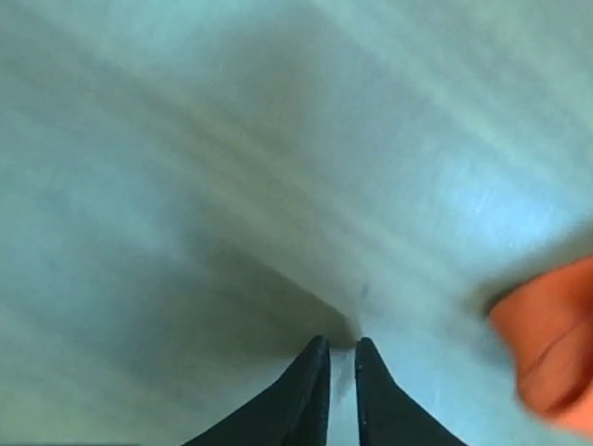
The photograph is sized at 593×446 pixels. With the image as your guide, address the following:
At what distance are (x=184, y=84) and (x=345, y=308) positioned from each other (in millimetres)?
66

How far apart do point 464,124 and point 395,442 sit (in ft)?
0.291

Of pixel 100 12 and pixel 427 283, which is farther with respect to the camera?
pixel 427 283

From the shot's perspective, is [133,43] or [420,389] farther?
[420,389]

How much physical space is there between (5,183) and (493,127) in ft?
0.376

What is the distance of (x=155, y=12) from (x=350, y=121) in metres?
0.048

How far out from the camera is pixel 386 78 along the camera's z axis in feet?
0.451

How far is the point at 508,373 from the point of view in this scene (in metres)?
0.159

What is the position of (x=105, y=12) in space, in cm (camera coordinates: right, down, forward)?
(-4.0, -4.4, 13.0)

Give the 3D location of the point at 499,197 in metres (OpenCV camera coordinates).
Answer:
(0.053, -0.007, 0.146)

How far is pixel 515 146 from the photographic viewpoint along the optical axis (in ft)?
0.472

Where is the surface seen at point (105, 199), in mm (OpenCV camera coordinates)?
(-43, -5, 139)

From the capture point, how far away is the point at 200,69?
0.440 ft

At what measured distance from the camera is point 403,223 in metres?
0.146

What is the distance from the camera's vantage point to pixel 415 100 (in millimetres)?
139

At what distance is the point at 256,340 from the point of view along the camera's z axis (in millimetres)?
150

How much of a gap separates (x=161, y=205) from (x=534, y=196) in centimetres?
9.4

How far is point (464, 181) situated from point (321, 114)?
40mm

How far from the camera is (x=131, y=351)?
14.8 cm

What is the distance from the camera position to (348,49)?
0.135 meters
